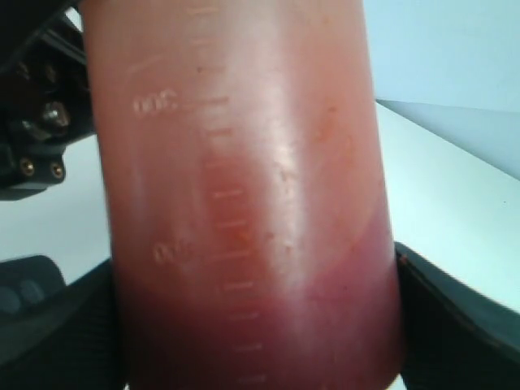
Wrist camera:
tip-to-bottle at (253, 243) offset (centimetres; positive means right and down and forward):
[-0.3, -3.7, -3.7]
